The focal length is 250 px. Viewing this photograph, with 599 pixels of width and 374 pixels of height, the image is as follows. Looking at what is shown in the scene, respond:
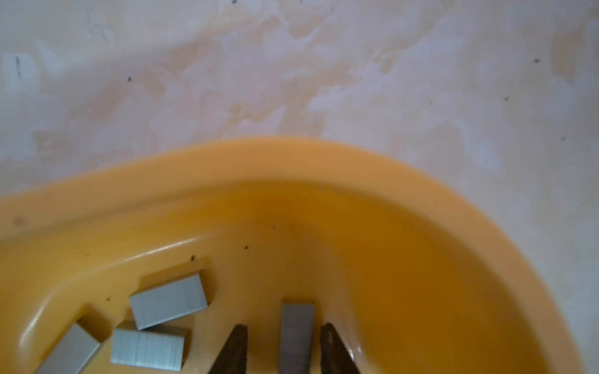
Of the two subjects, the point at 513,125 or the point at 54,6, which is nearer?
the point at 54,6

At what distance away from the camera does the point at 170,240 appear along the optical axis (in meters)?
0.089

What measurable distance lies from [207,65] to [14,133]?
0.077 meters

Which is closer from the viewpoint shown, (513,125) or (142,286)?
(142,286)

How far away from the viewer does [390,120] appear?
10.4cm

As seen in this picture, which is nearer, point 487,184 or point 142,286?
point 142,286

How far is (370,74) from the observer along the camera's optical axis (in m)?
0.103

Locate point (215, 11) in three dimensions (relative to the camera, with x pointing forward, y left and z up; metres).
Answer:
(0.096, 0.033, 0.063)

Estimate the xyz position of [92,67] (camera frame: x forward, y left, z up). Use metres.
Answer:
(0.090, 0.080, 0.043)

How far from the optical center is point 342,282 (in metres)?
0.097

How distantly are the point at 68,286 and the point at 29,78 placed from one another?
0.247 feet

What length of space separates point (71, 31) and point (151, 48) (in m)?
0.030

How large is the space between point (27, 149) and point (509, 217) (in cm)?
19.6

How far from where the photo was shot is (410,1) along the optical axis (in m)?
0.106

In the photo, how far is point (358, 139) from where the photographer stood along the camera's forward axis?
0.102 m

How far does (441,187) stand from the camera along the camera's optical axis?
4.20 inches

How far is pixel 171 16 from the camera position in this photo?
0.094 metres
